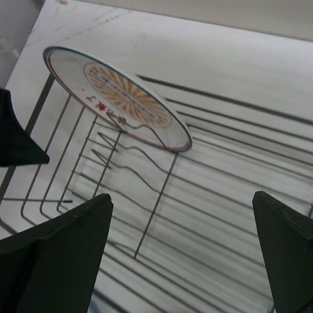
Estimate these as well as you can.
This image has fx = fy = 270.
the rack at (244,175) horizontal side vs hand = right
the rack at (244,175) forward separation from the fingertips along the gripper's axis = 0.14 meters
